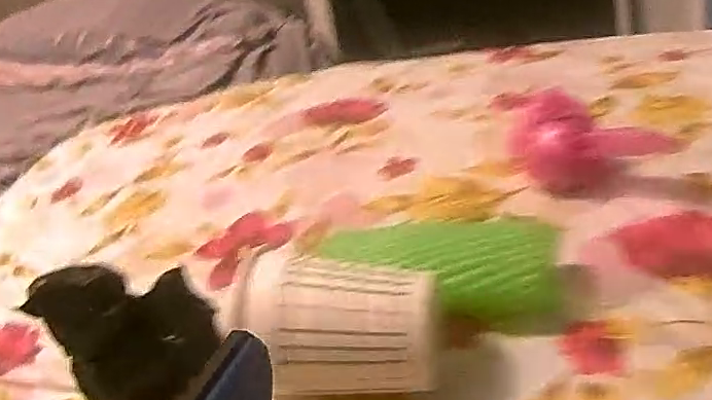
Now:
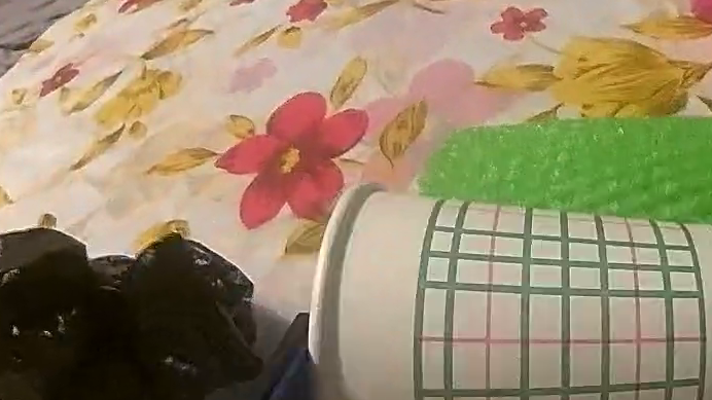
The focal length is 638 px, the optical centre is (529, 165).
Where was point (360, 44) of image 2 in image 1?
[292, 180]
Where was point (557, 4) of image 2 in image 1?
[425, 154]
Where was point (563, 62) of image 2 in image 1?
[419, 193]
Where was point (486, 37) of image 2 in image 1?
[374, 177]
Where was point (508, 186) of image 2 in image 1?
[359, 258]
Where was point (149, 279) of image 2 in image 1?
[165, 289]
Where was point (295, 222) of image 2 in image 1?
hidden
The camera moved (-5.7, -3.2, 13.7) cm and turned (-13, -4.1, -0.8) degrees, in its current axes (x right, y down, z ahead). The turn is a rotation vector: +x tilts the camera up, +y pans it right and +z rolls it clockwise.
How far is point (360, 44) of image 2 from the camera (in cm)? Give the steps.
Same point in image 1: (292, 180)
Lens distortion: too large to triangulate
Depth ≈ 31.5 cm
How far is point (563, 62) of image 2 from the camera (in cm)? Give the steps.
Same point in image 1: (419, 193)
Lens distortion: small
With the camera's turn undone = (419, 193) rotated by (13, 4.1, 0.8) degrees = (465, 46)
Disparity in x = 465 − 563 = -98 px
Pixels from centre = 465 − 529 = -64 px
Depth = (focal length × move right − pixels from centre × move ahead) / disparity = (638 × (-5.7) − (-64) × 13.7) / (-98) = (-3636.6 − (-876.8)) / (-98) = -2759.8 / (-98) = 28.2 cm
